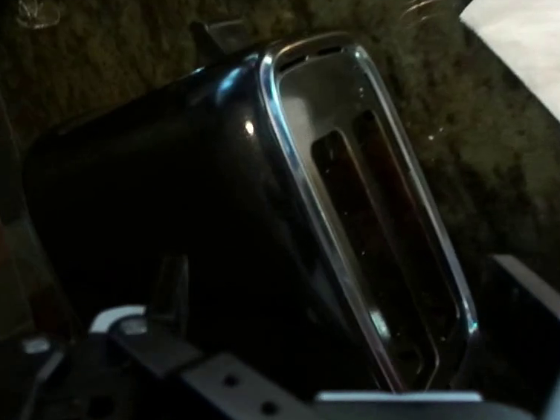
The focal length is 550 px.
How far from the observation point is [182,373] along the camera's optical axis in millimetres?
91

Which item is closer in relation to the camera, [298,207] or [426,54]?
[298,207]

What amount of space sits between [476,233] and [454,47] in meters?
0.12

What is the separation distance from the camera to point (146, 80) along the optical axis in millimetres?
464

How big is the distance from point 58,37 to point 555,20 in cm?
41.6

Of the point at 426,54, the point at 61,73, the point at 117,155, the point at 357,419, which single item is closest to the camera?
the point at 357,419

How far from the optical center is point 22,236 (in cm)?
64.8

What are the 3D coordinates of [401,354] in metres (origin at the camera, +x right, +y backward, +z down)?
(0.068, -0.314, 0.081)

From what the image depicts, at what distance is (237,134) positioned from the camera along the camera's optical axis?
0.24 m

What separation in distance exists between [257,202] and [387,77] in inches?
5.96

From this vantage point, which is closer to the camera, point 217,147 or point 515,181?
point 217,147

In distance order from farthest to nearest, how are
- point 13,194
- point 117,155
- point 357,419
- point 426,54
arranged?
1. point 13,194
2. point 426,54
3. point 117,155
4. point 357,419

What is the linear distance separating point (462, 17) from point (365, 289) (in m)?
0.16

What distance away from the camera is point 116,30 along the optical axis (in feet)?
1.51

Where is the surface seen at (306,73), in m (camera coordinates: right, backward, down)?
(0.012, -0.270, -0.067)

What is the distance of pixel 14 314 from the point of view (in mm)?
652

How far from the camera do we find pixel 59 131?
0.29 m

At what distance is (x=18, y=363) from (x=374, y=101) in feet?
0.87

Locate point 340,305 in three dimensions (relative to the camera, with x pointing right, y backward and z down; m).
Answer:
(0.026, -0.247, 0.043)

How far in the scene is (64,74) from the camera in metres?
0.52

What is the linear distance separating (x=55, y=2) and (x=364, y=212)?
1.220 ft

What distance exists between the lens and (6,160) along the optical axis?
618mm

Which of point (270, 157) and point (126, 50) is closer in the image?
point (270, 157)
